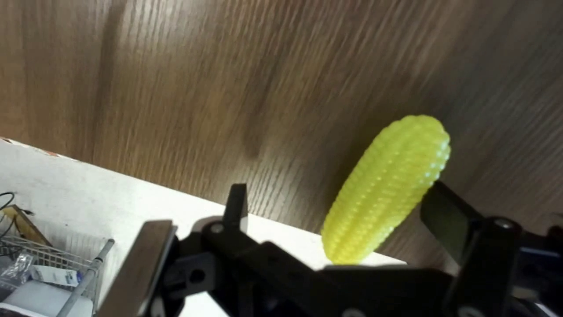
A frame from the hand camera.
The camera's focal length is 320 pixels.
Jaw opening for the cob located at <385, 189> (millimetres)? around 34 millimetres
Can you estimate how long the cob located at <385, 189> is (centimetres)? around 8.7 centimetres
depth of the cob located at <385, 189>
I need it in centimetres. around 14.7 centimetres
